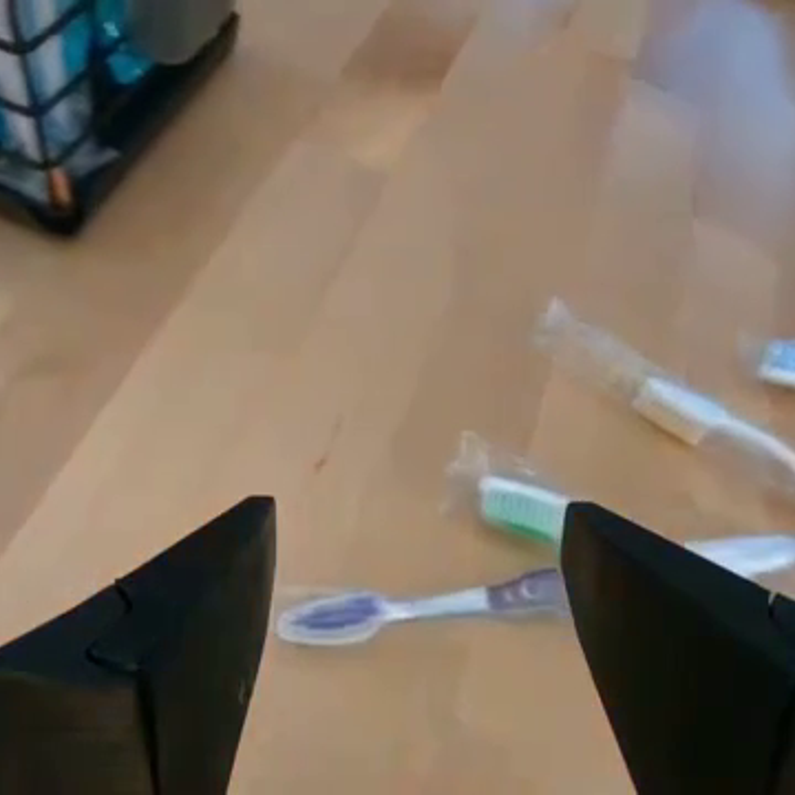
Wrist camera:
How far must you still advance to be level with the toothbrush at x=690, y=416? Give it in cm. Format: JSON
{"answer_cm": 15.4}

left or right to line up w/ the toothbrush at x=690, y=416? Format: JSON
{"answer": "right"}

